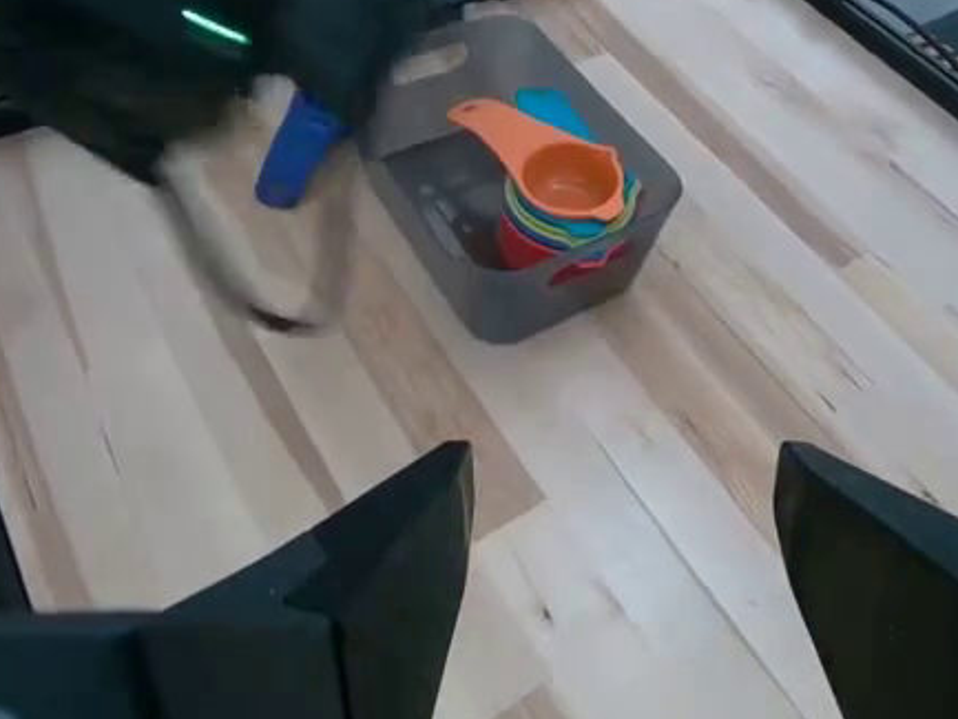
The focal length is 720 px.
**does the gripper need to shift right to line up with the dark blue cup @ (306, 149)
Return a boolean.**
false

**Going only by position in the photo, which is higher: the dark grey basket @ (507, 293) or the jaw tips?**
The dark grey basket @ (507, 293) is higher in the photo.

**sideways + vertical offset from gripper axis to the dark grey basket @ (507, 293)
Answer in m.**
It's 0.041 m left and 0.054 m down.

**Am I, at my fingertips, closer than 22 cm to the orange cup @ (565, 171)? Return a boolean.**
false

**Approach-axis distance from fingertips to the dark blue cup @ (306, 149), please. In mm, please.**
About 405 mm.

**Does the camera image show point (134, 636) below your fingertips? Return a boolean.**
True.

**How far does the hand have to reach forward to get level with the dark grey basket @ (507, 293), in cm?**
27.9 cm more.

